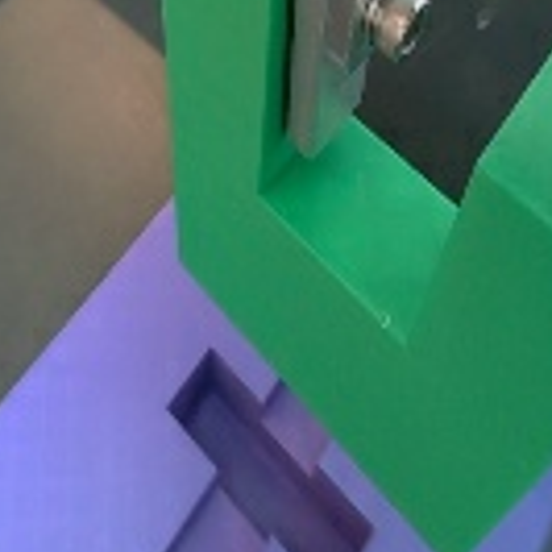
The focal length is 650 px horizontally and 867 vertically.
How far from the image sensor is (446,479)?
6.22 inches

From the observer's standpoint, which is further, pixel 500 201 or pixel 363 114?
pixel 363 114

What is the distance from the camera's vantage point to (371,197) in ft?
0.499

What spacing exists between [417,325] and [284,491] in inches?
9.47

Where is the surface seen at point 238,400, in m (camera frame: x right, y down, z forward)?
(-0.021, 0.050, 0.355)

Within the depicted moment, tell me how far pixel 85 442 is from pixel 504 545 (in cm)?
20.2

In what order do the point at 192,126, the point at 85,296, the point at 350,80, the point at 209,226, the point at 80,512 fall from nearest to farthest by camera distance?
the point at 350,80
the point at 192,126
the point at 209,226
the point at 80,512
the point at 85,296

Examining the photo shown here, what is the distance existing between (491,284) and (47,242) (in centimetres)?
34.9

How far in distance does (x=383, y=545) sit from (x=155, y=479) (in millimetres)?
109

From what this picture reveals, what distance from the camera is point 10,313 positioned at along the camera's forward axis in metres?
0.391

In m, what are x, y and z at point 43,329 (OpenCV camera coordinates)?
(-0.142, 0.025, 0.389)

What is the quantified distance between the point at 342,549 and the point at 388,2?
282 millimetres

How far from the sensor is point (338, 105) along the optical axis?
5.27 inches

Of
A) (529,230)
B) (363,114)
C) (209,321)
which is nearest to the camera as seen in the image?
(529,230)

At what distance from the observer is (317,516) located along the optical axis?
358 millimetres

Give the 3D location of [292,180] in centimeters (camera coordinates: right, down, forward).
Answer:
(0.4, -1.7, 15.3)

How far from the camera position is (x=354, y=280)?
0.144 m

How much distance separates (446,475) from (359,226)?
0.048 meters

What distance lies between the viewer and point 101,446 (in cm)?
31.6

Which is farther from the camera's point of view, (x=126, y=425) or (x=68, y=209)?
(x=68, y=209)

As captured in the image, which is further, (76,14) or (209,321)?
(76,14)

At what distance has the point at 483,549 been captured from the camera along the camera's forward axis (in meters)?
0.319

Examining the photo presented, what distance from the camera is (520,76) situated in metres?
0.360
